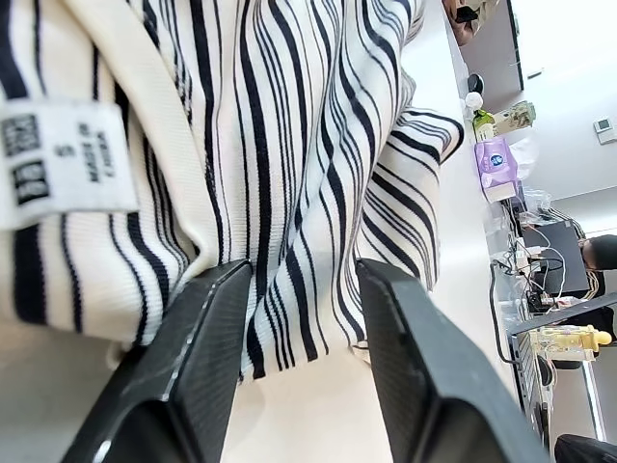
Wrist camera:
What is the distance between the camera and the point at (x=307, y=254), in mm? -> roughly 104 mm
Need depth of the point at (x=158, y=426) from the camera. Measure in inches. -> roughly 2.1 in
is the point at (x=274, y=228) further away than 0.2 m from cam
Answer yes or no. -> no
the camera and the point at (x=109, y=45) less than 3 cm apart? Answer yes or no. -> no
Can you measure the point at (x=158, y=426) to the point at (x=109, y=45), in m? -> roughly 0.077 m
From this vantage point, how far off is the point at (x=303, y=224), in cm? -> roughly 10.8 cm
